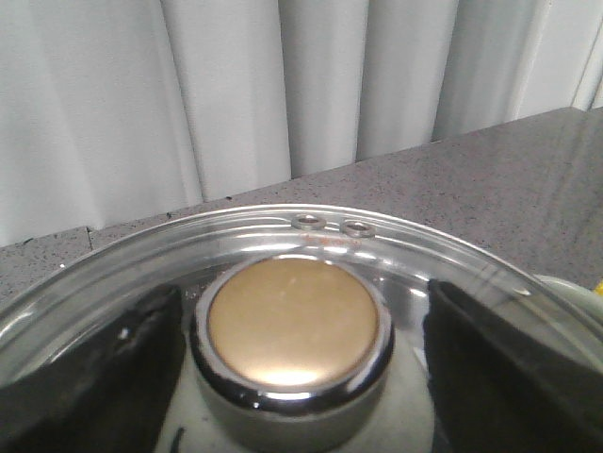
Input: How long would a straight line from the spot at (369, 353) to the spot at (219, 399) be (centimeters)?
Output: 2.9 centimeters
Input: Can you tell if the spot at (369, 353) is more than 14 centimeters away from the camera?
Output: no
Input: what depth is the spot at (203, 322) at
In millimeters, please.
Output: 95 millimeters
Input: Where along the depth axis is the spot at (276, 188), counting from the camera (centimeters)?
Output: 49.2 centimeters
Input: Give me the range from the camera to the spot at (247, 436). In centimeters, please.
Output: 8.5 centimeters
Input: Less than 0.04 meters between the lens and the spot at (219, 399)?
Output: no
